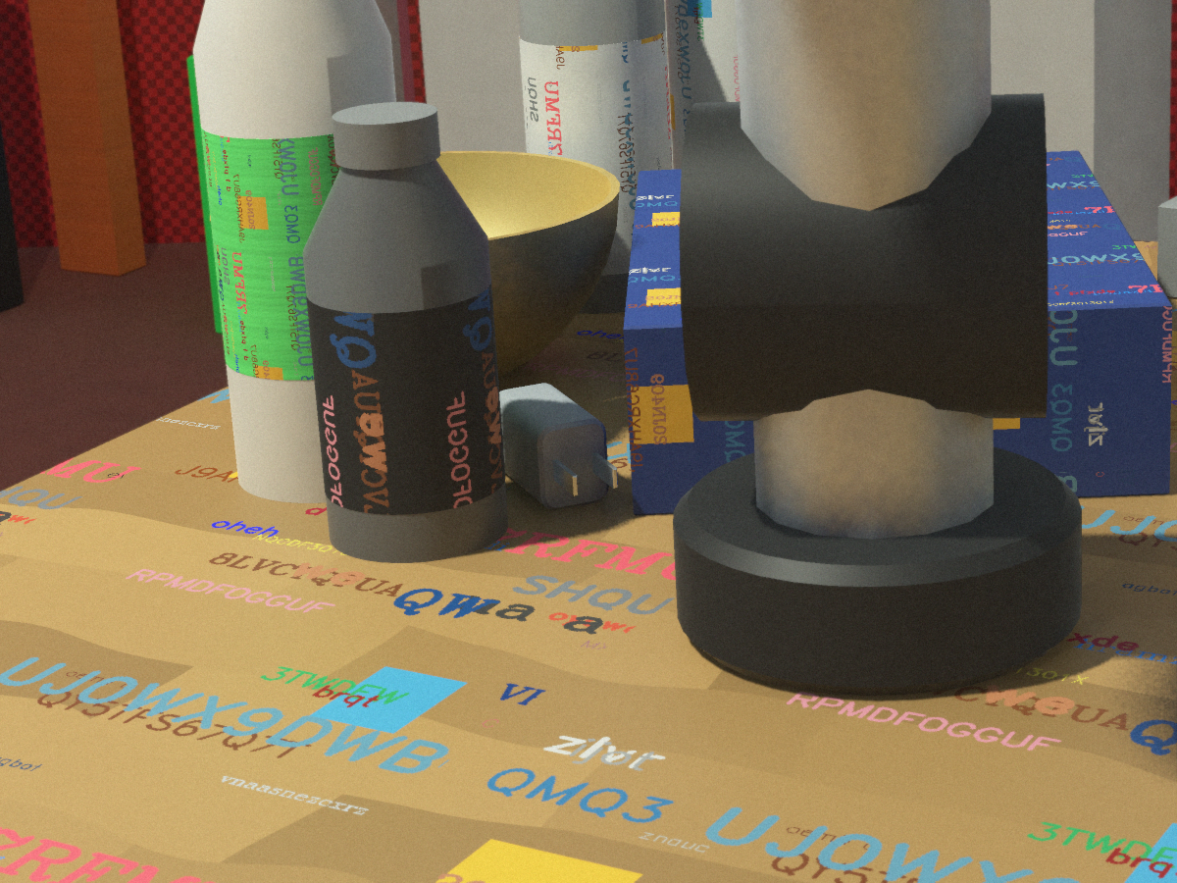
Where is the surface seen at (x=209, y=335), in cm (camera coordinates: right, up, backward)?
(-55.5, 15.6, -391.8)

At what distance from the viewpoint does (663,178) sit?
3.143 ft

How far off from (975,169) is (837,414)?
7.1 centimetres

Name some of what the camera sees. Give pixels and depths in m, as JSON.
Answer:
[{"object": "bottle", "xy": [403, 347], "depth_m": 0.755}]

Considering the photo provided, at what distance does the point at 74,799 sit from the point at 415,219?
0.199 meters

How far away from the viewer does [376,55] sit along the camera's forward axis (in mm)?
800

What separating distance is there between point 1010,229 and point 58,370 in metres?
3.265

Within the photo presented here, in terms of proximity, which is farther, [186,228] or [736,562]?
[186,228]

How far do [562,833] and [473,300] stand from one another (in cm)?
20.2

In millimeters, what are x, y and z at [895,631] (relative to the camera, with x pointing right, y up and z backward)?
(76, -47, -660)

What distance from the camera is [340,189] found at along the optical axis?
0.758 m

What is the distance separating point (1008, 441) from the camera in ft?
2.588

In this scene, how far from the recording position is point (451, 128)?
9.441 feet

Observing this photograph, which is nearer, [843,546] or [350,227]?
[843,546]

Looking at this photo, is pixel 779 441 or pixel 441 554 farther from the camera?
pixel 441 554

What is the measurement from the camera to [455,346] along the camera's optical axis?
760 millimetres

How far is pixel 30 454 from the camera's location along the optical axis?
343.9cm

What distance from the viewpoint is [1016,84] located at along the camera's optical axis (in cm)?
252.4
